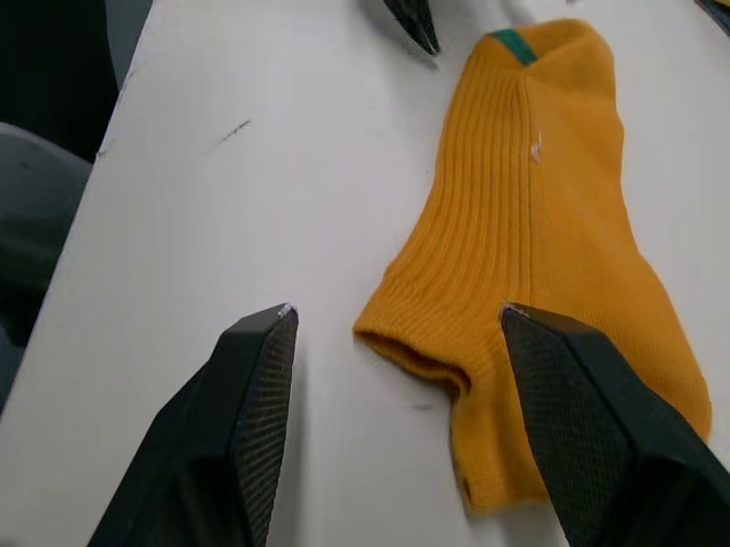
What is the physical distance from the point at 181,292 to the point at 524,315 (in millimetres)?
89

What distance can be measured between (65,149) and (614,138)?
34.4 cm

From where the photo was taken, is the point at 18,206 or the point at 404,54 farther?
the point at 18,206

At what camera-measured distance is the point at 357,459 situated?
0.106 m

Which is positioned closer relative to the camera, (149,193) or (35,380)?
(35,380)

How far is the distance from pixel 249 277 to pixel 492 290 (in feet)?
0.231

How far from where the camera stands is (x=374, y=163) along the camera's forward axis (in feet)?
0.520

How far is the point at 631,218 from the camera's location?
0.165 metres

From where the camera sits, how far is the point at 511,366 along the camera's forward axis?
0.114 meters

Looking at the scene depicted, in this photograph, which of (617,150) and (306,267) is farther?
(617,150)

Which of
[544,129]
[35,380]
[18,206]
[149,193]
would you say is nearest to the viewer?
[35,380]

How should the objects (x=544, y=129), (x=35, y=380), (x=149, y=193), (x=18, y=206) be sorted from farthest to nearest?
(x=18, y=206)
(x=544, y=129)
(x=149, y=193)
(x=35, y=380)

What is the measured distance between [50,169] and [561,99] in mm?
303

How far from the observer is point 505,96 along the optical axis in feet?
0.599

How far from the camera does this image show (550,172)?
15.9 cm

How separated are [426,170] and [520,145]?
38 millimetres

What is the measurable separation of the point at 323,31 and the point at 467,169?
3.68 inches

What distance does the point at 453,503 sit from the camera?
10.4cm

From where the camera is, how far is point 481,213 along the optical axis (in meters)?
0.148

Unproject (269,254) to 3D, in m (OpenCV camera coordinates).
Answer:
(-0.028, -0.005, 0.133)

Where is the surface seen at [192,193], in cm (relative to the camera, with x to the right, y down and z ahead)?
(-5.4, -2.5, 14.0)

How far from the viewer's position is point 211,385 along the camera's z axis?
0.069 m

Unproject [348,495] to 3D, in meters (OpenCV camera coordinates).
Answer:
(-0.004, 0.051, 0.102)
